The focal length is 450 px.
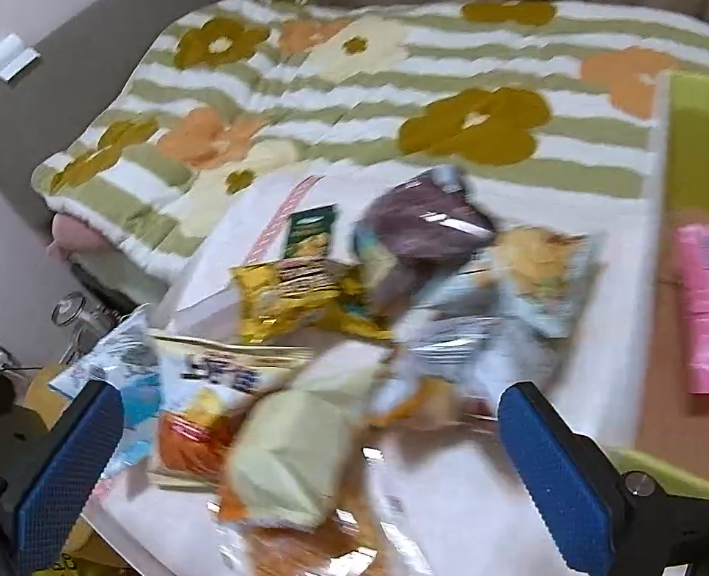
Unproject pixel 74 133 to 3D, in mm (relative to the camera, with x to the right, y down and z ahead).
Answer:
(-806, -445, 1067)

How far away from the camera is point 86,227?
0.837m

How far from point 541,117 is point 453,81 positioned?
224 millimetres

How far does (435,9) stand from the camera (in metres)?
1.050

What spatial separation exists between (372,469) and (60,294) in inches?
53.07

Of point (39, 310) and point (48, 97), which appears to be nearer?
point (48, 97)

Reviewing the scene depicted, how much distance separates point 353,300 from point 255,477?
15.5 cm

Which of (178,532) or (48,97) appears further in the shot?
(48,97)

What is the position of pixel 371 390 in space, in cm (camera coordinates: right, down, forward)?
(1.1, 6.2, 26.7)

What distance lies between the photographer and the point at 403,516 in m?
0.264

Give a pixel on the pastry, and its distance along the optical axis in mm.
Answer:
(314, 557), 239 mm

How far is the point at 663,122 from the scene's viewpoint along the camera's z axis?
0.244 meters

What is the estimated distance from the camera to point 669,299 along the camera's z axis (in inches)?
11.24

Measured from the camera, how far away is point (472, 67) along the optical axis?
0.875 metres

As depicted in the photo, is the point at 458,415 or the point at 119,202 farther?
the point at 119,202

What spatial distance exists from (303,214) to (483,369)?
28.3 centimetres

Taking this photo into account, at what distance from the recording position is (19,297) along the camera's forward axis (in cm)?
111.3

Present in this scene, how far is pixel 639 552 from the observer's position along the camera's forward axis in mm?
52
